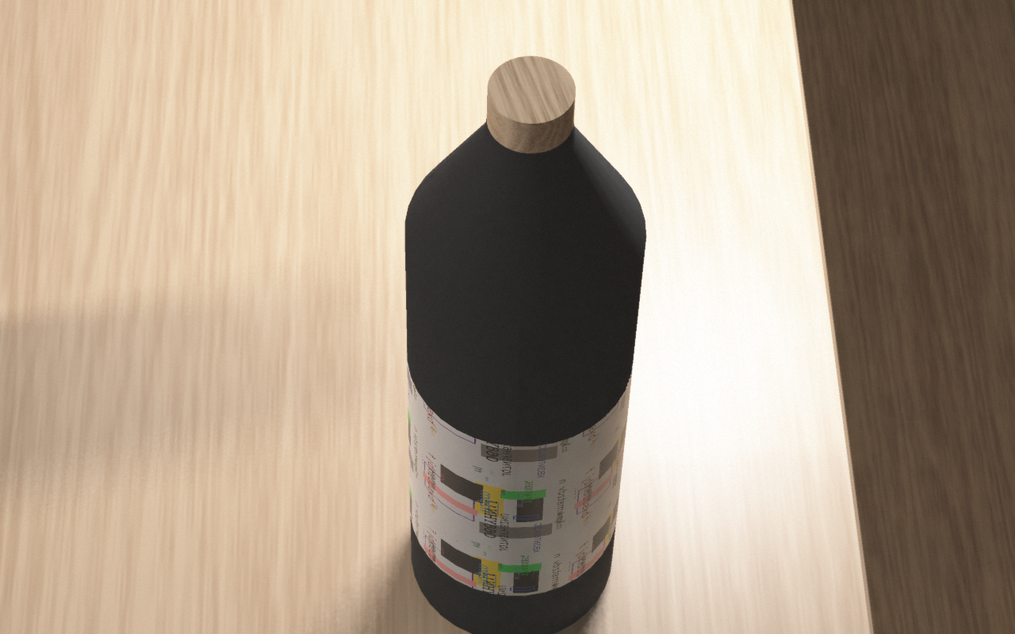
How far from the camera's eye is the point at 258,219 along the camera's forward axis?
122.7 centimetres

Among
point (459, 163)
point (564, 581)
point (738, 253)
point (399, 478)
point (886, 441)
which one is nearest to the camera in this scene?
point (459, 163)

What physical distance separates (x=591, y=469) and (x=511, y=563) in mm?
65

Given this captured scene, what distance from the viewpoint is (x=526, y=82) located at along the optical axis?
872 millimetres

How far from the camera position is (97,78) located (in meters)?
1.276

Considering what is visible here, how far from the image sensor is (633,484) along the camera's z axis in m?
1.146

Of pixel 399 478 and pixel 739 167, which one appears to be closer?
pixel 399 478

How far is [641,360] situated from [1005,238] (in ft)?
3.832

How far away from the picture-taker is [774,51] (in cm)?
129.5

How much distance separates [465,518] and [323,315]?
20.0cm

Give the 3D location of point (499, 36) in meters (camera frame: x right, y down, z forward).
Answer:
(-0.004, -0.141, 1.297)

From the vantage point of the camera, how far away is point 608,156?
4.113 ft

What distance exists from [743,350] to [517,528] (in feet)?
0.685

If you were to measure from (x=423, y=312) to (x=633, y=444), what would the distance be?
245 mm

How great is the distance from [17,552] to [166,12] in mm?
318

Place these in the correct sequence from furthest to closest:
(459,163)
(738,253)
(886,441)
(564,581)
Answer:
(886,441) → (738,253) → (564,581) → (459,163)

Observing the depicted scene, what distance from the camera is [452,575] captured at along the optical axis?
1.069m

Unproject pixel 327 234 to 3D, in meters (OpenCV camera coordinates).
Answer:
(-0.085, -0.039, 1.223)

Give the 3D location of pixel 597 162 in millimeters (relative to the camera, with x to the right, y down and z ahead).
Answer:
(32, -54, 906)

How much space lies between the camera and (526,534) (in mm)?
1026

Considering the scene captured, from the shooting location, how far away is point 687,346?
118.9 centimetres

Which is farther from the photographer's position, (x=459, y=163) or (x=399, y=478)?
(x=399, y=478)
